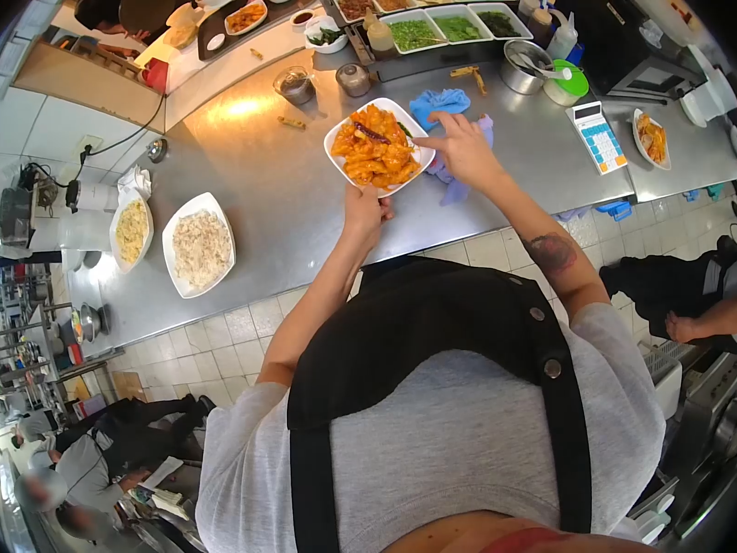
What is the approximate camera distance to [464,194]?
1.738ft

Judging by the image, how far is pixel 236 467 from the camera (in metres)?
0.160

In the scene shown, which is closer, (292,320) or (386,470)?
(386,470)

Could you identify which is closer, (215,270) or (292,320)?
(292,320)

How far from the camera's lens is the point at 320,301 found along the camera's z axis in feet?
1.203

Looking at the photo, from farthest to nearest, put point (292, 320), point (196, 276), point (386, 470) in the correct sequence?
point (196, 276) > point (292, 320) > point (386, 470)

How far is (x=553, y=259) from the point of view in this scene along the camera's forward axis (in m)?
0.333

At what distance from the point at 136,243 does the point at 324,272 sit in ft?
2.373

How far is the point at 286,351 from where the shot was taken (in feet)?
1.130

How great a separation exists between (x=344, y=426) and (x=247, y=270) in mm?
535

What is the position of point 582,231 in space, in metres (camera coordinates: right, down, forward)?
(1.196, -0.264, 1.241)

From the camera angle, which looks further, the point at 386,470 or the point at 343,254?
the point at 343,254

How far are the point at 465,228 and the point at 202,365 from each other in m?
2.033

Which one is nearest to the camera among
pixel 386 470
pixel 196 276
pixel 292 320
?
pixel 386 470

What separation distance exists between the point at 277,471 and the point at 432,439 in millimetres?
106

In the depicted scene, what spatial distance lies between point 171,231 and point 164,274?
8.15 inches

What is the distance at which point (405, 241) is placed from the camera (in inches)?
22.22

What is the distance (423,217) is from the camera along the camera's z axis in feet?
1.812

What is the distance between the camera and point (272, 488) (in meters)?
0.142

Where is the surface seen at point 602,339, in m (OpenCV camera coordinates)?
(0.241, 0.060, 0.212)

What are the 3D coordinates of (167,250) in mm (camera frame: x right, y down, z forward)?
(-508, -73, 592)

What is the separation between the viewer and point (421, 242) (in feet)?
1.830

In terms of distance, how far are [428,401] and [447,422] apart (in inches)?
0.83
